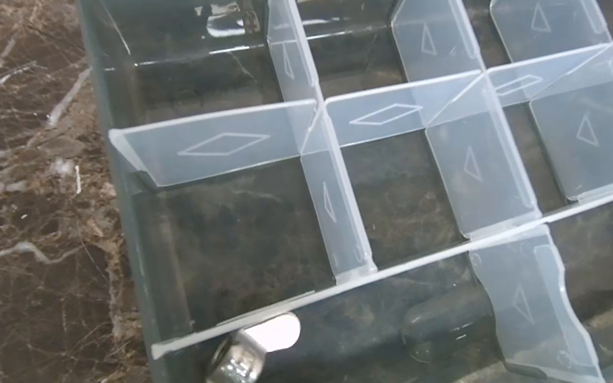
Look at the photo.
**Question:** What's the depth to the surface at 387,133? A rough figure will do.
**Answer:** Approximately 19 centimetres.

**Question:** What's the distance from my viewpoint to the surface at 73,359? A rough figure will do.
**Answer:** It's 16 centimetres away.

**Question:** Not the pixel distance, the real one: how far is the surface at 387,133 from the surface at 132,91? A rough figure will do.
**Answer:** About 13 centimetres, straight-line.

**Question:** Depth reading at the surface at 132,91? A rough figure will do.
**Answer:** It's about 19 centimetres away.

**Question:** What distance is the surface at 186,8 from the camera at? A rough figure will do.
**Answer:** Looks like 17 centimetres.

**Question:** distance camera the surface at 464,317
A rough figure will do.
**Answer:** Somewhere near 18 centimetres.

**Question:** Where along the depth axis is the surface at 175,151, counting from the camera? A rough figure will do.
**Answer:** The depth is 15 centimetres.

